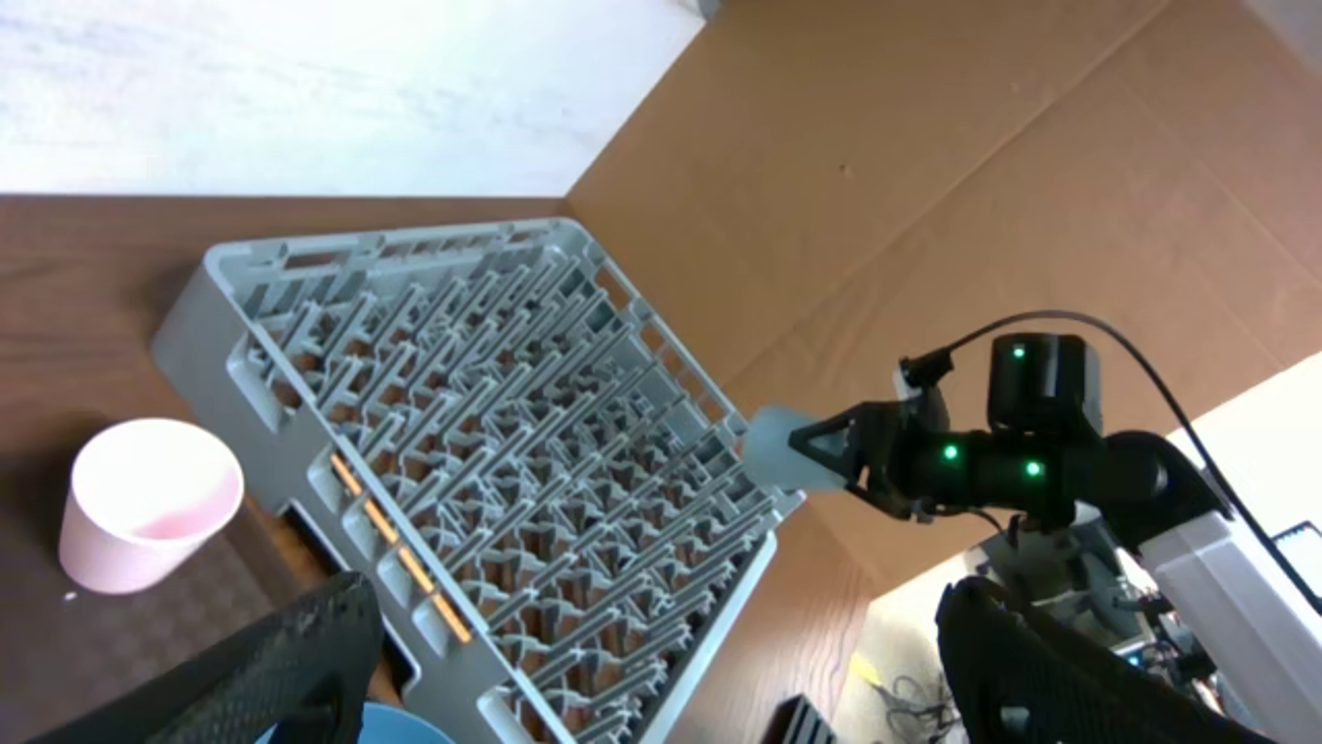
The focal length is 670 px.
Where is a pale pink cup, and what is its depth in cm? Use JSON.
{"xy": [158, 476], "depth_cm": 38.5}
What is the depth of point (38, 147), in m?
0.473
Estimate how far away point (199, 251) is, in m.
0.567
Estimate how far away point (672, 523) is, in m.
0.733
